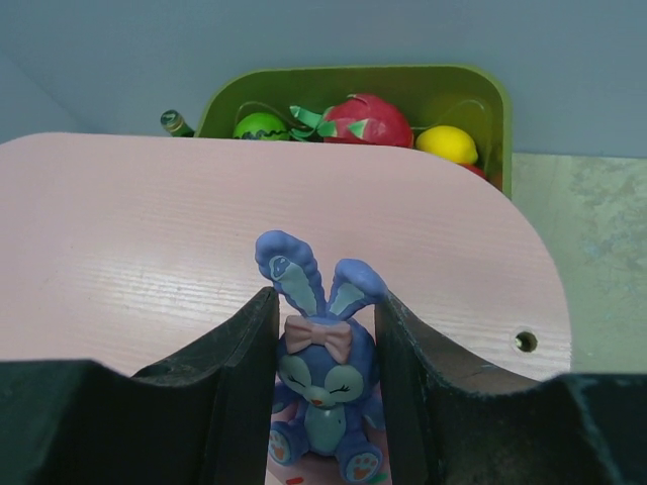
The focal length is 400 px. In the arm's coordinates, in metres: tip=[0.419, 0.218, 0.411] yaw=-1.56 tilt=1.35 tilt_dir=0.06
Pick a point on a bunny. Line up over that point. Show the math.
Bunny: pixel (329, 373)
Spot straight below the gripper: (327, 296)
Error right in the picture ≈ 0.004 m
Error up in the picture ≈ -0.030 m
Picture right, in the arm's axes = (cos(yaw), sin(yaw)) = (cos(-1.56), sin(-1.56)) = (0.011, -1.000)
Picture up, in the arm's axes = (-sin(yaw), cos(yaw)) = (1.000, 0.011)
Move = error right × picture right + error up × picture up = 0.004 × (0.011, -1.000) + (-0.030) × (1.000, 0.011) = (-0.030, -0.004) m
Target = tip + move = (0.419, 0.218) + (-0.030, -0.004) = (0.389, 0.214) m
Length of the move = √((-0.030)² + (-0.004)²) = 0.030 m
Lined up before moving (within 0.02 m)? 0.030 ≥ 0.02, so no
